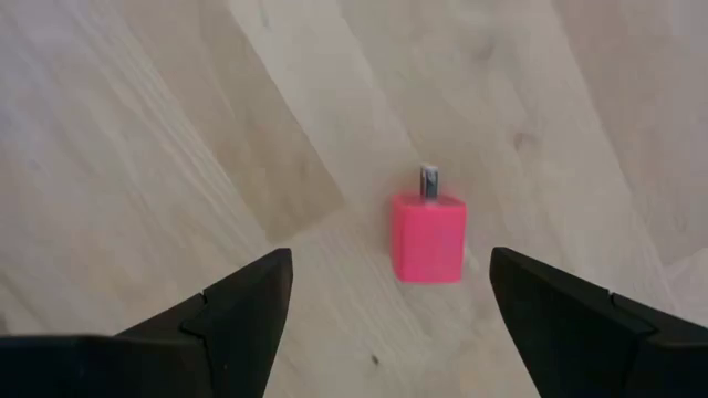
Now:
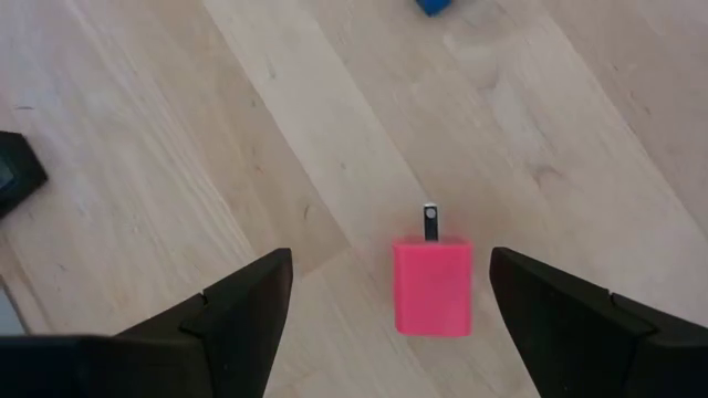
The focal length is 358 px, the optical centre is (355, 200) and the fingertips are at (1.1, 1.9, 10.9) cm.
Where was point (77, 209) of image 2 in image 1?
[28, 161]
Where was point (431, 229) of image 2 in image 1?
[429, 191]
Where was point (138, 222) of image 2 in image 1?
[111, 177]
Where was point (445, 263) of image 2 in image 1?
[443, 223]
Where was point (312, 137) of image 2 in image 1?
[310, 94]
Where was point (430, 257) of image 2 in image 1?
[431, 218]
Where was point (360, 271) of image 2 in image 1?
[355, 224]
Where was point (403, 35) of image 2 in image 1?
out of view
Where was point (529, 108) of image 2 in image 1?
[516, 79]
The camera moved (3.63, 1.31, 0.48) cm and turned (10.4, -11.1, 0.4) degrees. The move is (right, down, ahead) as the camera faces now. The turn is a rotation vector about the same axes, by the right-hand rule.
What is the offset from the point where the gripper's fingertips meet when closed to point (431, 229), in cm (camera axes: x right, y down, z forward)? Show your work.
Same point in image 1: (429, 191)
Lens distortion: small
Corrected for the turn = (429, 191) rotated by (-10.4, 11.1, -0.4) degrees = (507, 257)
Parallax in x = 507 − 431 = 76 px
Pixels from centre = 507 − 355 = 152 px
Depth = (focal length × move right − pixels from centre × move ahead) ÷ parallax = (358 × 3.63 − 152 × 0.48) ÷ 76 = (1299.54 − 72.96) ÷ 76 = 1226.58 ÷ 76 = 16.1 cm
Right of the camera = (x − centre x) × depth ÷ focal length = (431 − 355) × 16.1 ÷ 358 = 3.4 cm
Down from the camera = (y − centre y) × depth ÷ focal length = (229 − 200) × 16.1 ÷ 358 = 1.3 cm
From the fingertips = (right, down, depth) − fingertips = (3.4, 1.3, 16.1) − (1.1, 1.9, 10.9) = (2.3, -0.6, 5.2) cm
Would the fingertips close on that exact spot? no
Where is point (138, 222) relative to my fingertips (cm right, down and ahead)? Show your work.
Same point in image 1: (111, 177)
Lens distortion: small
Corrected for the turn = (111, 177) rotated by (-10.4, 11.1, -0.4) degrees = (201, 243)
Parallax in x = 201 − 138 = 63 px
Pixels from centre = 201 − 355 = -154 px
Depth = (focal length × move right − pixels from centre × move ahead) ÷ parallax = (358 × 3.63 − (-154) × 0.48) ÷ 63 = (1299.54 − (-73.92)) ÷ 63 = 1373.46 ÷ 63 = 21.8 cm
Right of the camera ≈ -13.4 cm
Down from the camera ≈ 1.4 cm
From the fingertips = (right, down, depth) − fingertips = (-13.4, 1.4, 21.8) − (1.1, 1.9, 10.9) = (-14.5, -0.5, 10.9) cm
Would the fingertips close on that exact spot? no
